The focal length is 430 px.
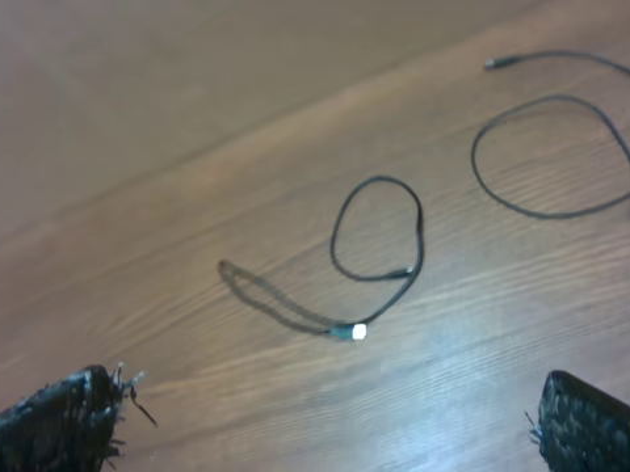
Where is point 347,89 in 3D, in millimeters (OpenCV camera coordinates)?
(53, -236, 683)

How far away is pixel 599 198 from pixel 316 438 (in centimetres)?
42.1

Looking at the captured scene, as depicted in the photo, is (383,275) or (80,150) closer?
(383,275)

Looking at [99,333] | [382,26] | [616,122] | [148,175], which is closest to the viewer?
[616,122]

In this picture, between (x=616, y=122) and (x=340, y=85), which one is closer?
(x=616, y=122)

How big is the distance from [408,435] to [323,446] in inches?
3.75

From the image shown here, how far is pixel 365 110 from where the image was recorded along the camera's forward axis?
25.67 inches

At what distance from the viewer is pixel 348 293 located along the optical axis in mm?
535

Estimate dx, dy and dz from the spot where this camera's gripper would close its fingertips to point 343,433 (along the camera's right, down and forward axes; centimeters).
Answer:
(2.7, 18.3, 37.2)

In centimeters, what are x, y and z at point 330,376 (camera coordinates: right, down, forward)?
(1.8, 16.5, 49.9)

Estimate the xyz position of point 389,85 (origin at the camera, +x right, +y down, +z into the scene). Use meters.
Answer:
(0.116, -0.234, 0.657)

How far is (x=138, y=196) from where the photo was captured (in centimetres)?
75.3

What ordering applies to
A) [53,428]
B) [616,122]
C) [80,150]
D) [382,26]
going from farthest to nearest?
1. [80,150]
2. [382,26]
3. [616,122]
4. [53,428]

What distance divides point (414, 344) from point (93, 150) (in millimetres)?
581

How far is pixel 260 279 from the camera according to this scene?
23.21 inches

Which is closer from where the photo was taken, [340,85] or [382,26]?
[382,26]

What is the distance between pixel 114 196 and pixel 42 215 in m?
0.152

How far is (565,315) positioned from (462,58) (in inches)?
15.89

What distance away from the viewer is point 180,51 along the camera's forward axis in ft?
1.936

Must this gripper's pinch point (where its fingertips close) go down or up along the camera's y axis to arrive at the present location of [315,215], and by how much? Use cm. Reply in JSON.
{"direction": "up", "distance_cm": 6.3}

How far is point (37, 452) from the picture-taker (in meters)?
0.074

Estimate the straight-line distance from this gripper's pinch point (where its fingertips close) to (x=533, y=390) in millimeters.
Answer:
407

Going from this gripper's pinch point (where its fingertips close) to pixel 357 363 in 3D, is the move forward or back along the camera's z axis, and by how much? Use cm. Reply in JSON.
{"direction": "forward", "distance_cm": 39.9}

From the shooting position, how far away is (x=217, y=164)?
2.352 feet

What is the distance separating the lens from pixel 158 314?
2.063ft

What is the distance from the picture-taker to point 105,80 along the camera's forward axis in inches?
23.85

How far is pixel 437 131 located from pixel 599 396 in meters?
0.555
